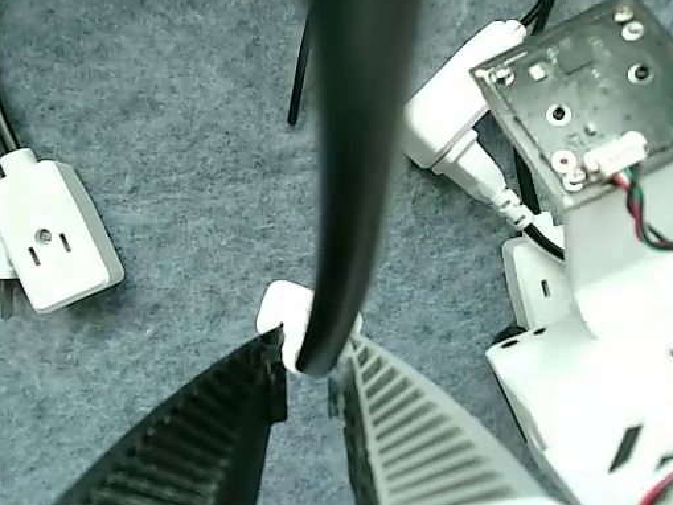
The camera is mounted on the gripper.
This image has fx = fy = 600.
Give me the range from the camera to the white ribbed connector at (466, 139). In centimeters, please. Just the number. 19.5
Give me the range from the camera to the white outlet socket at (56, 238). In centimeters, please. Just the number. 20.6
Give me the range from the camera to the point at (139, 130). In centimeters, please. Just the number. 22.2
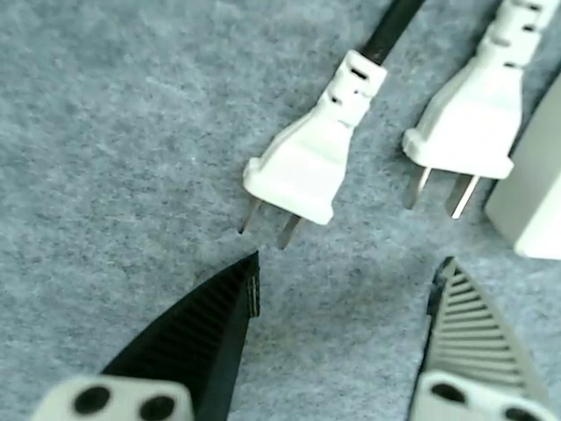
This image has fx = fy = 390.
Give me the range from the camera to the white outlet socket at (540, 194). In centimeters, please. Just the number. 9.0
Give me the range from the camera to the point at (329, 198). In centimeters, please. Just the number. 9.6
Give me the range from the camera to the point at (63, 326). In centimeters, please. Just the number. 14.7
